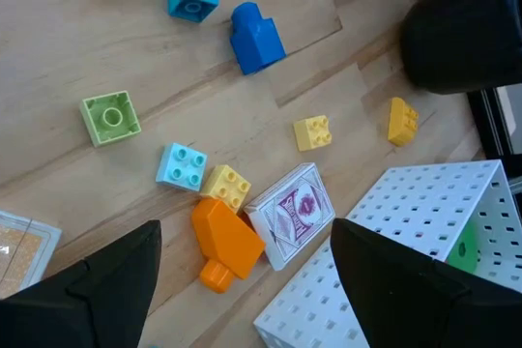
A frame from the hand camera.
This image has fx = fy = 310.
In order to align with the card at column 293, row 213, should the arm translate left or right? Right
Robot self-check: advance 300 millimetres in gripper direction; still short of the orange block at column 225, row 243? No
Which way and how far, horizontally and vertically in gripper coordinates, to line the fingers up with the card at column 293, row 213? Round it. Right by 6 centimetres, down by 8 centimetres
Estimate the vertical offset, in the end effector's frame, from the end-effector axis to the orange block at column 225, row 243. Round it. Down by 8 centimetres
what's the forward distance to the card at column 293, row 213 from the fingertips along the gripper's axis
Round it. 18 centimetres
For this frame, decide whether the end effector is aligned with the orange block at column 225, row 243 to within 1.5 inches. No
